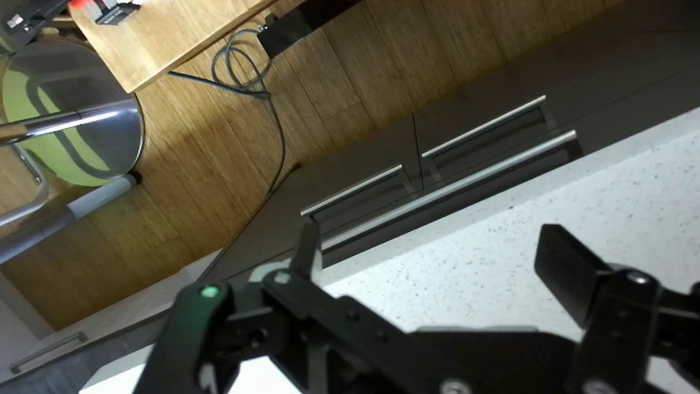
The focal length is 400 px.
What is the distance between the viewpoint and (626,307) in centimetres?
9.6

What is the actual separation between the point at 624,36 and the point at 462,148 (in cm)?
37.8

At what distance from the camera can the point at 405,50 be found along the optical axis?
115.2 centimetres

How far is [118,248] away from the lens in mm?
1544

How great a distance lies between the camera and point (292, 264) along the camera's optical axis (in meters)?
0.128

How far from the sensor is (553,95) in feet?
1.909

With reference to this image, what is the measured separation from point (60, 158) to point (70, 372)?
0.748 metres

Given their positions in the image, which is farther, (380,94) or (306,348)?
(380,94)

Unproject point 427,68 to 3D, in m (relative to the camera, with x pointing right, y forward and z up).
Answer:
(0.217, 1.161, 0.376)

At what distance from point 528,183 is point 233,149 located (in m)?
1.136

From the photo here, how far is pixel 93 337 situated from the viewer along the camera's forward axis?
114.6 centimetres

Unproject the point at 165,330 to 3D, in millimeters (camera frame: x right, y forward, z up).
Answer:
(-44, 94, -31)

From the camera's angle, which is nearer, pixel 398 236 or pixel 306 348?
pixel 306 348

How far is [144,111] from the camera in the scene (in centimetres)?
132.9

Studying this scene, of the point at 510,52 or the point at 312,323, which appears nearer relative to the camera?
the point at 312,323

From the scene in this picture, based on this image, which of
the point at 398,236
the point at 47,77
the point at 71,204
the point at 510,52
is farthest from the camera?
the point at 71,204

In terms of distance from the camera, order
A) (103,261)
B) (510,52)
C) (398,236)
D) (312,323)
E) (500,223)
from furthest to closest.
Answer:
(103,261) → (510,52) → (398,236) → (500,223) → (312,323)

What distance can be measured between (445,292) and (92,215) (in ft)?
5.109

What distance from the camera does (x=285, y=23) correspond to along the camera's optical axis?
42.11 inches

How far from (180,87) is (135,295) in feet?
2.650

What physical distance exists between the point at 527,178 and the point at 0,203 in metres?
1.795

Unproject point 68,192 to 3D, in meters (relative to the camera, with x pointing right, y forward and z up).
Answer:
(-1.051, 1.483, 0.021)

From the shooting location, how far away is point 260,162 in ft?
4.393
